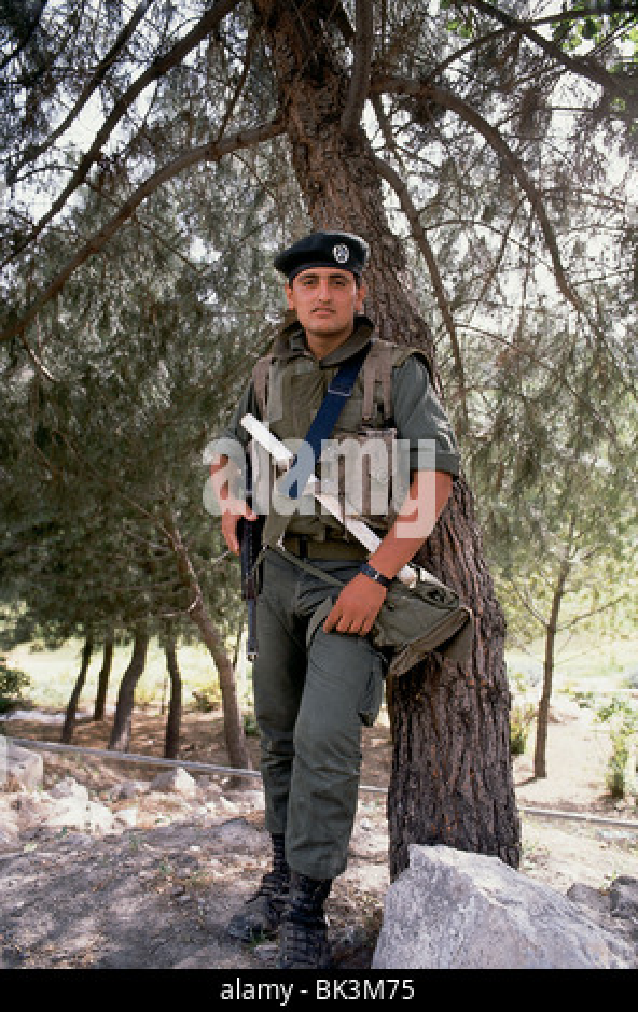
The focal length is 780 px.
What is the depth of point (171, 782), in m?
6.211
